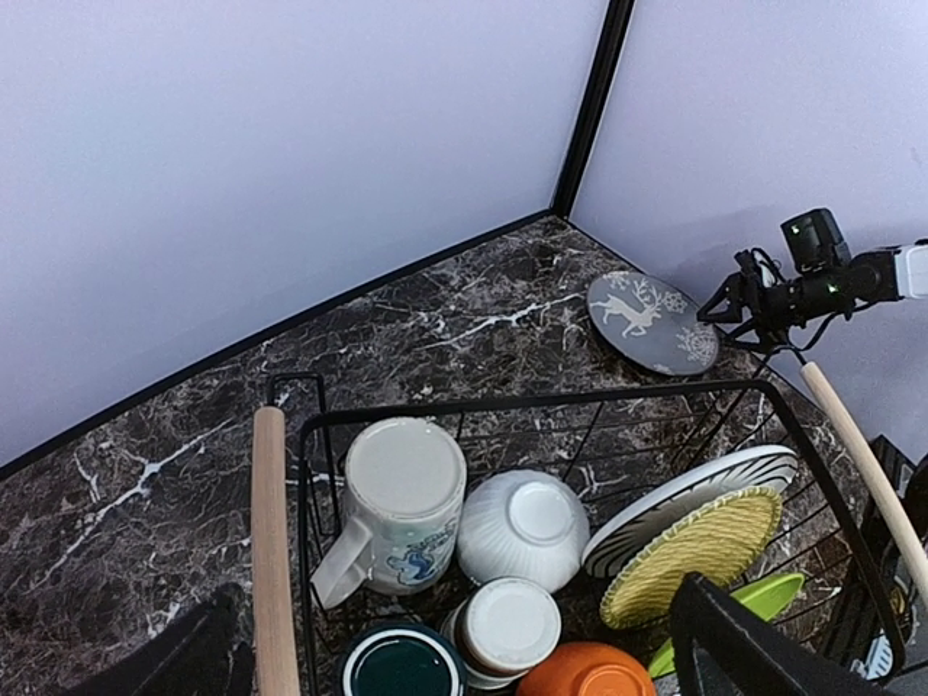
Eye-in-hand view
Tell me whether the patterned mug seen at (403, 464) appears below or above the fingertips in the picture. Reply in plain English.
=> The patterned mug seen at (403, 464) appears above the fingertips in the picture.
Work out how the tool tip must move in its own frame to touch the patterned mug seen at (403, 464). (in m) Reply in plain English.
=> The hand-frame displacement from the fingertips to the patterned mug seen at (403, 464) is 0.032 metres to the left, 0.097 metres down and 0.180 metres forward.
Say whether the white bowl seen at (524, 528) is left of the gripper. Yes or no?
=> No
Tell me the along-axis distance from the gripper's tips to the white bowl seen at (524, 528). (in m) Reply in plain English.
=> Projected onto the approach axis, the distance from the fingertips to the white bowl seen at (524, 528) comes to 0.210 metres.
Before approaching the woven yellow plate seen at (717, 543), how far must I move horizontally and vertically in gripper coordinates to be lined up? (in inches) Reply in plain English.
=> The in-plane displacement from the gripper axis to the woven yellow plate seen at (717, 543) amounts to 8.7 inches to the right and 8.2 inches down.
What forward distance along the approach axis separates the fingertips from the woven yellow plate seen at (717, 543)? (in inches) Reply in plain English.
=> The woven yellow plate seen at (717, 543) lies ahead of the gripper tips, along the gripper axis, by 7.9 inches.
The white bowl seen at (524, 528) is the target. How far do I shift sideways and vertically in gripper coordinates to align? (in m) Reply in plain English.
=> To center the white bowl seen at (524, 528) on the tool axis, the gripper moves 0.051 metres to the right and 0.181 metres down.
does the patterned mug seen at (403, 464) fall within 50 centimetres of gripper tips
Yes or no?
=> Yes
